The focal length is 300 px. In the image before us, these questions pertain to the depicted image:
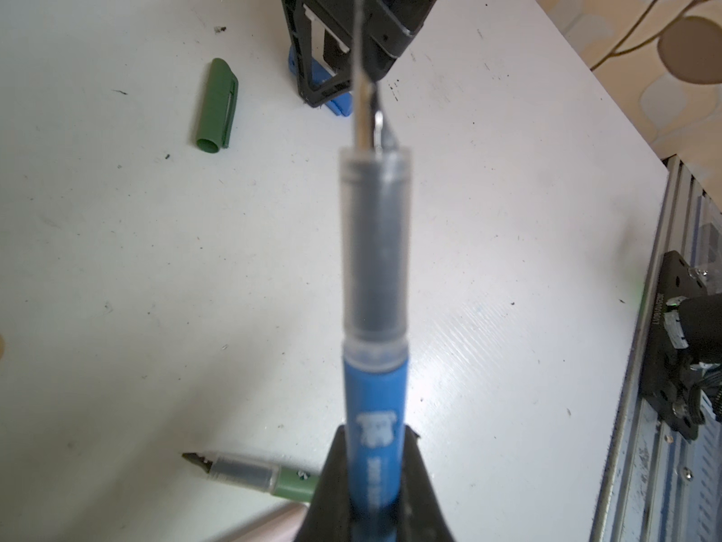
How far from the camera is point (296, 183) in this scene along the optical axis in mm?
200

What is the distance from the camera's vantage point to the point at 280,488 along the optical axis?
0.474 feet

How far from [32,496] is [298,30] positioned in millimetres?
233

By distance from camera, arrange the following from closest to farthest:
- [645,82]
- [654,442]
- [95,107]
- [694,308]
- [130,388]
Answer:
[130,388] < [95,107] < [654,442] < [694,308] < [645,82]

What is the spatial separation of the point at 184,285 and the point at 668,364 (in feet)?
1.371

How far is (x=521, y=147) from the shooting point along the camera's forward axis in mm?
304

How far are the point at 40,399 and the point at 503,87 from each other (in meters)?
0.418

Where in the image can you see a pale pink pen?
[270,525]

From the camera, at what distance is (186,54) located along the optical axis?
0.646 ft

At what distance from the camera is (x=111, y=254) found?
0.504 feet

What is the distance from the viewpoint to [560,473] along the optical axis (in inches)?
8.44

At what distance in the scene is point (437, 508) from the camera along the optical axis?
0.206 feet

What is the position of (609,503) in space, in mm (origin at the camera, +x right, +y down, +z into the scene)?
(190, 166, 222)

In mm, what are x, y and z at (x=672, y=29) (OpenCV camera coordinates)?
(424, -307, 389)

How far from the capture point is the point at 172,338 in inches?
6.02

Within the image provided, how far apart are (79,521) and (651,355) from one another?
0.426 m

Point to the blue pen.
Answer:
[376, 407]

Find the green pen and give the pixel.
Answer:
[261, 477]

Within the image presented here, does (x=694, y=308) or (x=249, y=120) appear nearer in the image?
(x=249, y=120)

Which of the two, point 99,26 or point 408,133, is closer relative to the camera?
point 99,26
